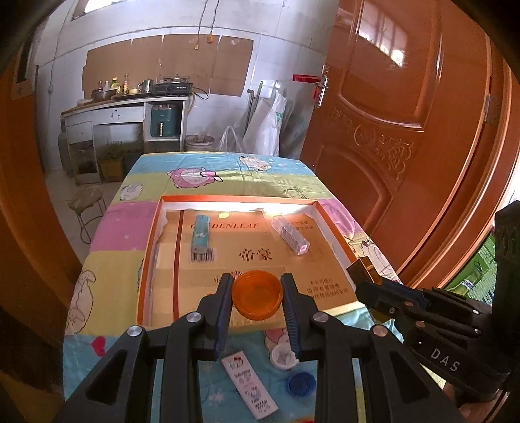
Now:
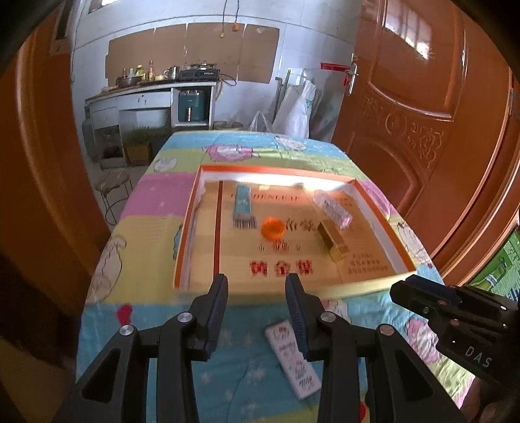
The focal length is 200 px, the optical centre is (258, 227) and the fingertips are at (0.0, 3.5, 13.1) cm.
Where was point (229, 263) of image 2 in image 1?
[187, 296]
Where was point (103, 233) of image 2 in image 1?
[73, 265]
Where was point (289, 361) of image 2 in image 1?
[244, 387]
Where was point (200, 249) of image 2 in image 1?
[160, 282]
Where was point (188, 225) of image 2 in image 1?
[149, 259]
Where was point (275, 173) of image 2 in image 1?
[233, 202]
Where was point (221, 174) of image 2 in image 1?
[182, 204]
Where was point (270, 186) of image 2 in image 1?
[230, 213]
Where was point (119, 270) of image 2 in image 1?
[91, 304]
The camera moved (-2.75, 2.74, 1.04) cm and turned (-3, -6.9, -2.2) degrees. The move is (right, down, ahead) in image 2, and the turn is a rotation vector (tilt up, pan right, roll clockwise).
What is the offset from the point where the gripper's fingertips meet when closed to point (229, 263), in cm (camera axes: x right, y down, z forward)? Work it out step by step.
Same point in image 1: (187, 296)
Lens distortion: too large to triangulate
Depth ≈ 22.0 cm
Right of the camera = (x - centre x) * depth / focal length = (229 - 258) * 22.0 / 200 = -3.2 cm
Down from the camera = (y - centre y) * depth / focal length = (263 - 227) * 22.0 / 200 = 4.0 cm
From the fingertips = (right, down, depth) - fingertips = (-3.2, 4.0, 22.0) - (0.0, 3.5, 13.1) = (-3.2, 0.5, 8.9) cm
Is that point where the fingertips would close? no
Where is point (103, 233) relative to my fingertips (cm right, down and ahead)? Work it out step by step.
Same point in image 1: (73, 265)
Lens distortion: too large to triangulate
Depth ≈ 21.1 cm
Right of the camera ≈ -21.0 cm
Down from the camera ≈ 0.8 cm
From the fingertips = (right, down, depth) - fingertips = (-21.0, 0.8, 21.1) - (0.0, 3.5, 13.1) = (-21.0, -2.7, 8.0) cm
Is that point where the fingertips would close? no
